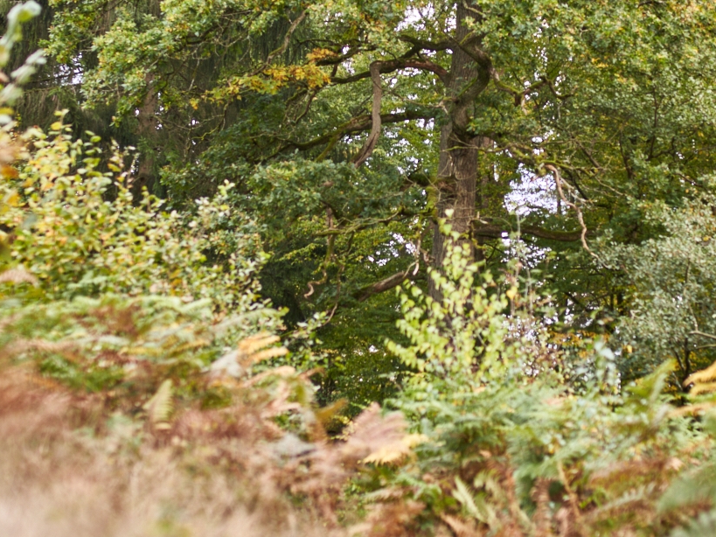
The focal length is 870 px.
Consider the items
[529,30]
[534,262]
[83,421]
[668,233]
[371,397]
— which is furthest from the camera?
[371,397]

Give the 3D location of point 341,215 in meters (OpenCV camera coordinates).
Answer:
(-0.25, -0.82, 13.46)

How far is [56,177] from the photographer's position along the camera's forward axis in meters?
6.68

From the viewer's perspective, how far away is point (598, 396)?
5.98m

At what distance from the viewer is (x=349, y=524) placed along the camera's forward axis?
5223mm

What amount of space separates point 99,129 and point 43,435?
1789 centimetres

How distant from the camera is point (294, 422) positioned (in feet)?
21.1

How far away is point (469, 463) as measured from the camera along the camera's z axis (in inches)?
207

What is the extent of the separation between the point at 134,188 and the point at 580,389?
14.2 m

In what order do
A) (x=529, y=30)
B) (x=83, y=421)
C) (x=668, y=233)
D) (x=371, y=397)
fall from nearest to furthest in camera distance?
(x=83, y=421) < (x=529, y=30) < (x=668, y=233) < (x=371, y=397)

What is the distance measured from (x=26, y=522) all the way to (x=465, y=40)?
11.0 meters

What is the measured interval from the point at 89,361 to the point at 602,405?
3113 millimetres

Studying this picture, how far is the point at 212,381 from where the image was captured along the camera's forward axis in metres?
4.81

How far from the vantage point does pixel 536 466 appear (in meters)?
4.88

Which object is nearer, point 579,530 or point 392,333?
point 579,530

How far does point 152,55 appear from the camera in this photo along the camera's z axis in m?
11.6

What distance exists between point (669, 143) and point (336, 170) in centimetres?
526

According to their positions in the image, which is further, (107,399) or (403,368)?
(403,368)

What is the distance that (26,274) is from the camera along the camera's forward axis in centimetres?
497

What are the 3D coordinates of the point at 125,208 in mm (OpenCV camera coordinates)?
(-1861, -481, 7054)

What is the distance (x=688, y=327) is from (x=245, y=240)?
561cm

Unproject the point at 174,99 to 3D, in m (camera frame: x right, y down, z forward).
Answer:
(-2.90, -2.68, 13.86)

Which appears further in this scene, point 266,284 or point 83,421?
point 266,284
